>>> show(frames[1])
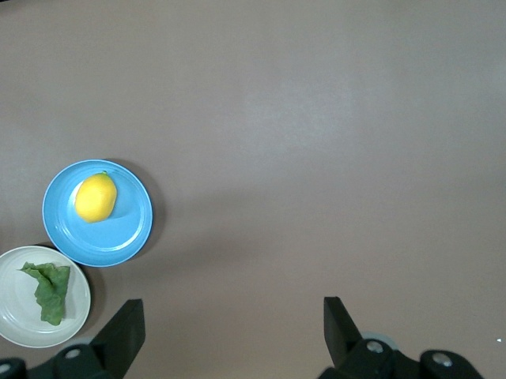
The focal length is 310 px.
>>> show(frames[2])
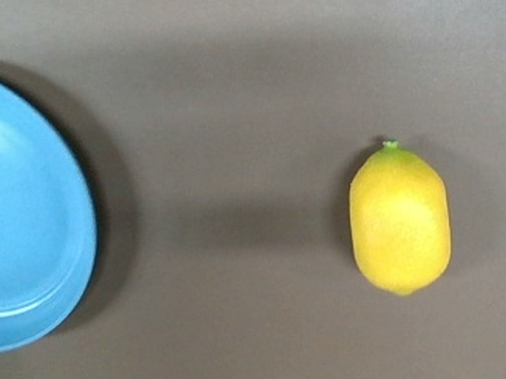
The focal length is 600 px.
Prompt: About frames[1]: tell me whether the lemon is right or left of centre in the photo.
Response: left

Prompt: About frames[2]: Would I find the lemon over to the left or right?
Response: right

